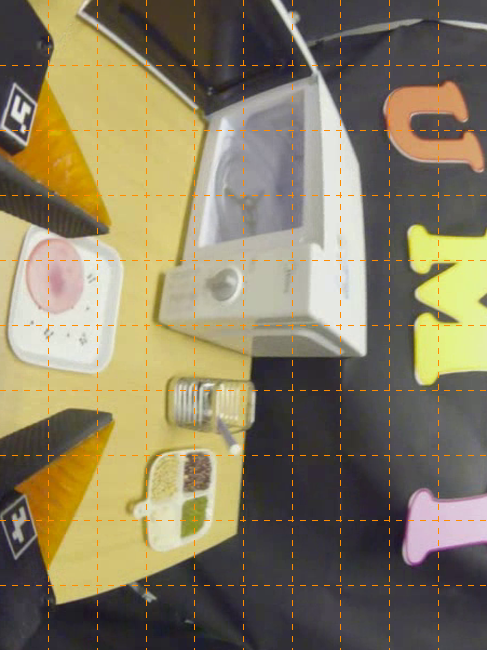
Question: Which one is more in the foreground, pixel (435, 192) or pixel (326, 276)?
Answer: pixel (326, 276)

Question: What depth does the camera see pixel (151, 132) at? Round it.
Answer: 45 cm

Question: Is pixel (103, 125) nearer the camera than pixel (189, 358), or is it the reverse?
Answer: pixel (103, 125)

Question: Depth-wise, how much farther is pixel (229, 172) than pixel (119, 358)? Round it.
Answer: 15 cm

